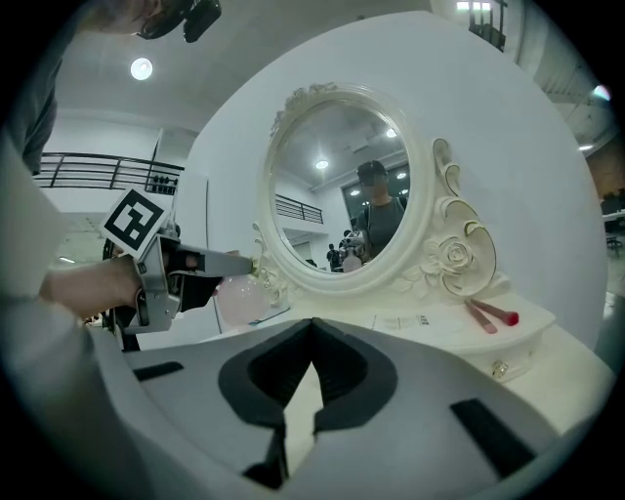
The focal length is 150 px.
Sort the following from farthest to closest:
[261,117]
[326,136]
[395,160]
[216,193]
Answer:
[216,193] → [261,117] → [326,136] → [395,160]

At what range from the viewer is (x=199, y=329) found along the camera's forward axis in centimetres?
82.8

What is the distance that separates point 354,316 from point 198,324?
1117 millimetres

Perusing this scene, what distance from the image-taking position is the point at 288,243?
1.560 ft

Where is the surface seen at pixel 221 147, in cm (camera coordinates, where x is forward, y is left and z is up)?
(92.5, 72.2, 79.9)

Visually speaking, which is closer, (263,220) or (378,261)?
(378,261)

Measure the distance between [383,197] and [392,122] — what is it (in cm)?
19.3

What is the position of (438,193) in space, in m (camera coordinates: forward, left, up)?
(0.212, -0.232, 0.101)

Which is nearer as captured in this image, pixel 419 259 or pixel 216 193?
pixel 419 259

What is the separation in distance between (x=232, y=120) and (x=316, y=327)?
1423mm

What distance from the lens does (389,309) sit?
10.79 inches

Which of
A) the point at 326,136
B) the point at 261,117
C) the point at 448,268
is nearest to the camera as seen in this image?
the point at 448,268

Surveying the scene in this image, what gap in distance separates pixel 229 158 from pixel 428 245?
1102mm

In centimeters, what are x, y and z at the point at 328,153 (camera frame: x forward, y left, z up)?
(39.2, -4.8, 28.2)

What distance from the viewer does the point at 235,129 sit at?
0.77 metres

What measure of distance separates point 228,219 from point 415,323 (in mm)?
896

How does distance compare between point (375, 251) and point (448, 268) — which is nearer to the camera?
point (448, 268)

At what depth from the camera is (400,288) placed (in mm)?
264

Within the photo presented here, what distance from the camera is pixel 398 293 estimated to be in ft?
0.87

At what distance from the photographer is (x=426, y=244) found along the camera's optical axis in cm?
23.2

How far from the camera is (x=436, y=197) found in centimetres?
21.5

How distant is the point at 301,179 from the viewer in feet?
1.48

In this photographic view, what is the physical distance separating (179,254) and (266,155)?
502 mm
